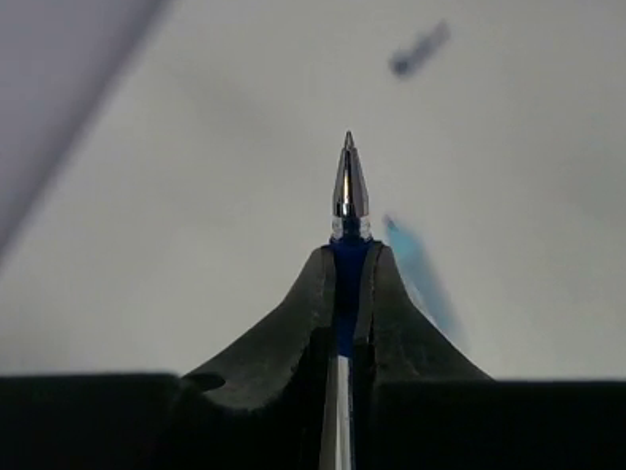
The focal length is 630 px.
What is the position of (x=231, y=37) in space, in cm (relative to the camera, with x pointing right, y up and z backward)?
(-6.6, 16.1, -50.8)

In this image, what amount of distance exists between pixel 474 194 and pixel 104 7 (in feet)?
1.263

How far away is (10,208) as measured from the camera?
2.034 feet

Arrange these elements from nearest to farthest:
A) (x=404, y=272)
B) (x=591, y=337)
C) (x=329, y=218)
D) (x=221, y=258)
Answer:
1. (x=591, y=337)
2. (x=404, y=272)
3. (x=329, y=218)
4. (x=221, y=258)

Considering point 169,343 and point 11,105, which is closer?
point 169,343

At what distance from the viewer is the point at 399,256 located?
38.3 cm

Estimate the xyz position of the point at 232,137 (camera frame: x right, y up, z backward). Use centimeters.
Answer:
(-6.1, 7.5, -48.4)

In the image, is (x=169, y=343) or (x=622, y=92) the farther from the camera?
(x=169, y=343)

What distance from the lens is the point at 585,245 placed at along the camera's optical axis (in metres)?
0.343

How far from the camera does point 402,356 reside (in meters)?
0.084

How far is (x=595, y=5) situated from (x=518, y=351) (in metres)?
0.218

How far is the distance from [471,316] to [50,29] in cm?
42.8

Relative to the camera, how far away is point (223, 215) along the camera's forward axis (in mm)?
473

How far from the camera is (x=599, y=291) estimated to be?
1.097ft

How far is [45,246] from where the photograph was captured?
56.2 centimetres

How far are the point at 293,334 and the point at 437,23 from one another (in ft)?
1.222

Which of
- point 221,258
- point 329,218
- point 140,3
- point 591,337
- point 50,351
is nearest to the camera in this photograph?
point 591,337

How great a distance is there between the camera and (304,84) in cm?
46.3

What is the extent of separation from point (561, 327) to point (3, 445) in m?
0.345

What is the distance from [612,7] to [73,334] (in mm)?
459

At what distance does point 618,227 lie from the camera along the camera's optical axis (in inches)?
13.20

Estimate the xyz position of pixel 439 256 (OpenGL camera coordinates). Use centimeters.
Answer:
(7.8, -1.3, -38.5)

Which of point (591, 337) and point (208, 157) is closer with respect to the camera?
point (591, 337)
